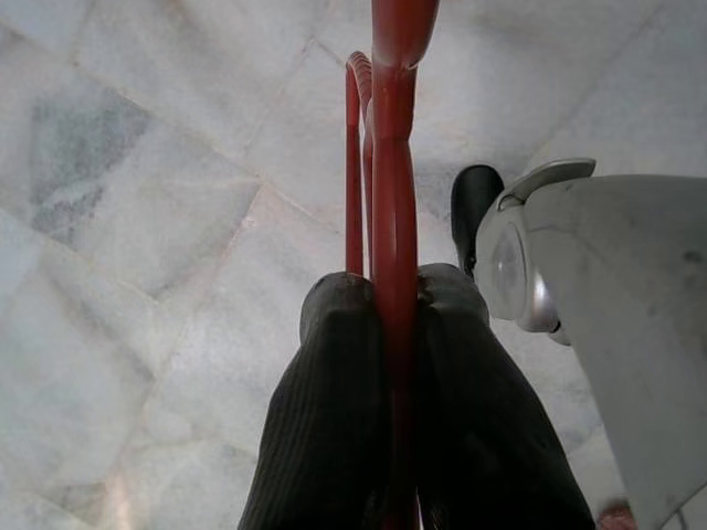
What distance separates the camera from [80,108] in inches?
24.12

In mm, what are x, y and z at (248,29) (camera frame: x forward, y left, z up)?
(568, 146, 296)

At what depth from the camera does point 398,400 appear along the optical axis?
2.94 inches

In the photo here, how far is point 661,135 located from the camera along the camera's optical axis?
54.9cm

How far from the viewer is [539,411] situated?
62 millimetres

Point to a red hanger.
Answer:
(386,167)

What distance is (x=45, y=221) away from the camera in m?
0.658

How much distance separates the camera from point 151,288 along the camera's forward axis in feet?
2.171

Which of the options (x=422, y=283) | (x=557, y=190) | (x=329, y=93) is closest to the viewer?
(x=422, y=283)

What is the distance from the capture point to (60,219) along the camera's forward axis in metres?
0.654

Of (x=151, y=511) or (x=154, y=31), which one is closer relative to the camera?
(x=154, y=31)

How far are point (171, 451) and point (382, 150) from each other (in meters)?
0.787

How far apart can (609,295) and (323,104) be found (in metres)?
0.491

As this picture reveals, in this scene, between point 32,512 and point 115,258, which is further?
point 32,512

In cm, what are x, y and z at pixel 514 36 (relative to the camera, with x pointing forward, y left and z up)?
(53.7, -18.2, 26.9)

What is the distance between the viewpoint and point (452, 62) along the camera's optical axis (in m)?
0.550

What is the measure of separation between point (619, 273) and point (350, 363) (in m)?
0.129

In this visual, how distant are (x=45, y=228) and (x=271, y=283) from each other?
35.3 cm
